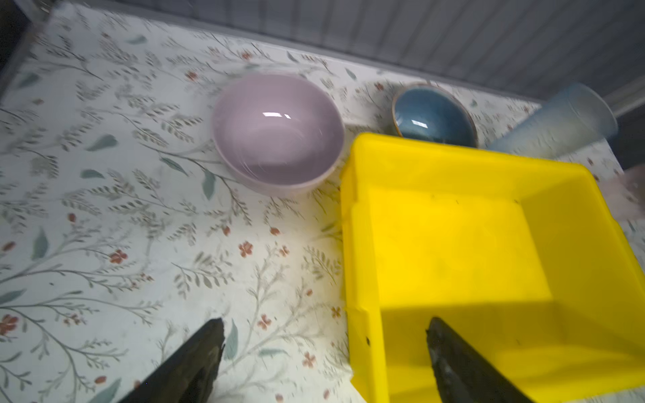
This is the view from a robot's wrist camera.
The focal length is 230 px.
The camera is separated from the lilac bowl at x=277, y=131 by 0.34 m.
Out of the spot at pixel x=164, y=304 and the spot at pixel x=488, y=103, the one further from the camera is the spot at pixel x=488, y=103.
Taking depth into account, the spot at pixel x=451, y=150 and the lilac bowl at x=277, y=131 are 0.23 m apart.
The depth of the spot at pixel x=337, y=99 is 0.39 m.
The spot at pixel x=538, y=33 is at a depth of 0.43 m.
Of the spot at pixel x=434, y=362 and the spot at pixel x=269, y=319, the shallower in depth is the spot at pixel x=434, y=362.
